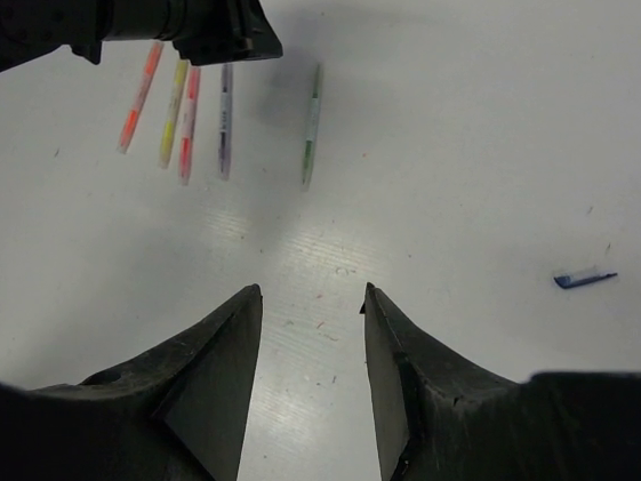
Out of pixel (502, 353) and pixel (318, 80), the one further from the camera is pixel (318, 80).
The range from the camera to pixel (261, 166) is 48 cm.
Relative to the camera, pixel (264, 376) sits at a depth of 44 cm.
